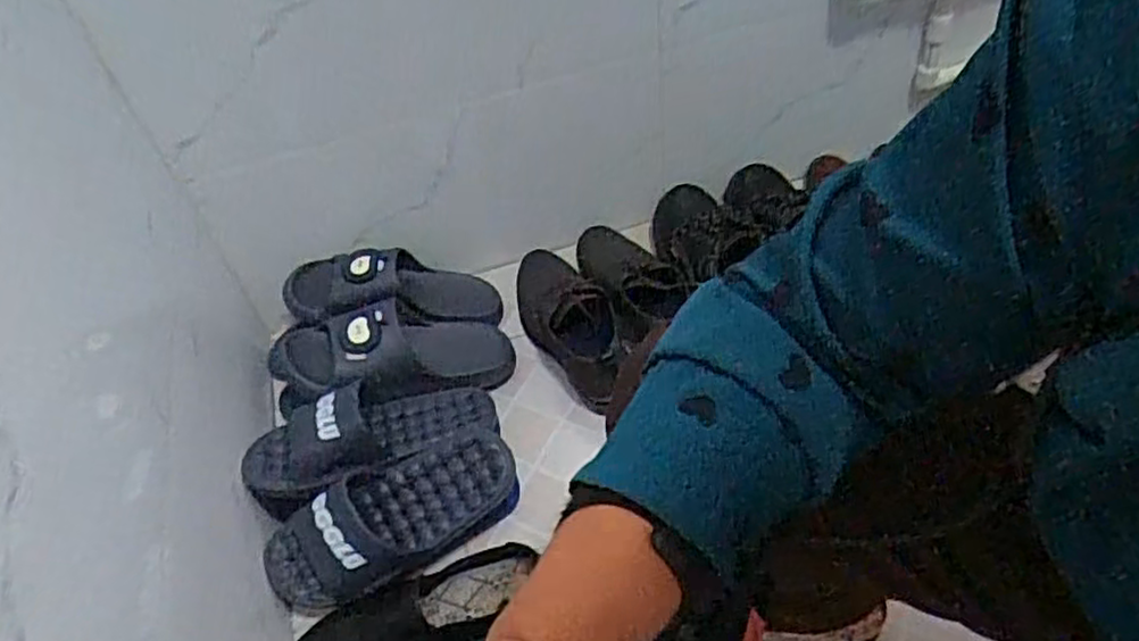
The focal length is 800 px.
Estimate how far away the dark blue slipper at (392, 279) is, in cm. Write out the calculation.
Edges: (282, 290), (498, 291)
True size parallel to the image plane ≈ 27.7 cm
Size in pixels = √((498 − 282)² + (291 − 290)²) = 216 px
Distance from the camera = focal length × true size ÷ size in pixels = 800 × 27.7 ÷ 216 = 102.6 cm
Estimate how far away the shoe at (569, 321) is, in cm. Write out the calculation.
Edges: (521, 260), (616, 376)
True size parallel to the image plane ≈ 19.3 cm
Size in pixels = √((616 − 521)² + (376 − 260)²) = 150 px
Distance from the camera = focal length × true size ÷ size in pixels = 800 × 19.3 ÷ 150 = 102.9 cm
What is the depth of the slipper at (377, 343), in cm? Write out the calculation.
Edges: (268, 358), (510, 340)
True size parallel to the image plane ≈ 29.0 cm
Size in pixels = √((510 − 268)² + (358 − 340)²) = 243 px
Distance from the camera = focal length × true size ÷ size in pixels = 800 × 29.0 ÷ 243 = 95.5 cm
